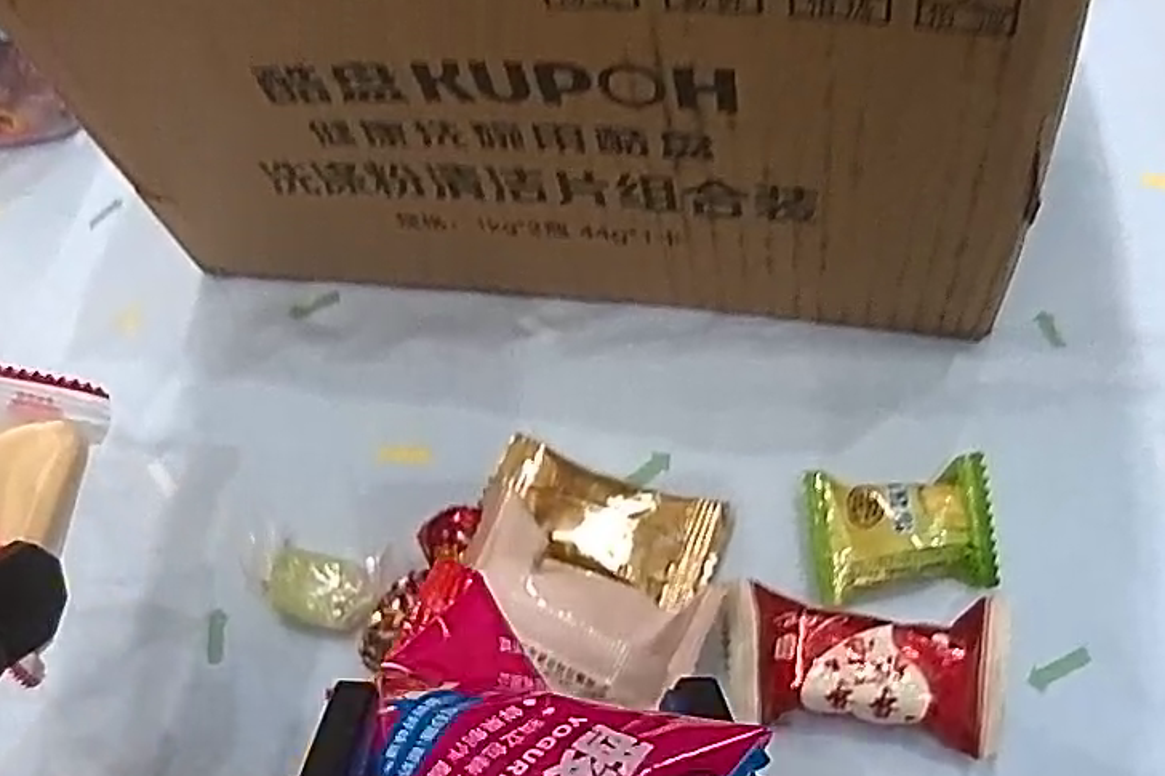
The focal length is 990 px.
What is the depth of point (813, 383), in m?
0.240
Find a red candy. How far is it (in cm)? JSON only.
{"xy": [797, 658], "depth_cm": 20.0}
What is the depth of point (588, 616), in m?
0.206
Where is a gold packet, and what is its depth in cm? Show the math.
Pixel: (637, 536)
Endpoints: (489, 485), (717, 563)
Size in pixels = √((717 − 489)² + (563 − 485)²) = 241 px
Physical size ≈ 5.6 cm
Distance = focal length × physical size ÷ size in pixels = 990 × 5.6 ÷ 241 = 23.0 cm
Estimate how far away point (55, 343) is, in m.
0.311
